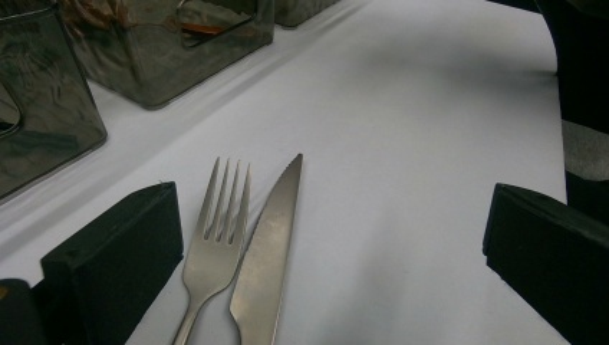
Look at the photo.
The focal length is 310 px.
> Say the depth of the fork at (217,237). Use centimeters. No need to be exact.
About 15 centimetres.
> I'd like the distance from the camera to point (418,193). Use centimeters. No need to be exact.
About 19 centimetres.
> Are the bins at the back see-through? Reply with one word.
Yes
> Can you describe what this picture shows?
A fork and a knife lie side by side on a white surface between two dark gripper fingers, with see-through grey bins behind them.
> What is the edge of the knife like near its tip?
Serrated, with small teeth
> Distance from point (104,85) to the fork at (217,237)? Use centimeters. No need to be exact.
About 16 centimetres.
> Depth reading at point (263,137)? Use centimeters. No need to be exact.
About 21 centimetres.
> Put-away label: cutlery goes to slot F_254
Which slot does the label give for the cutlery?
The label gives slot F_254 for the cutlery.
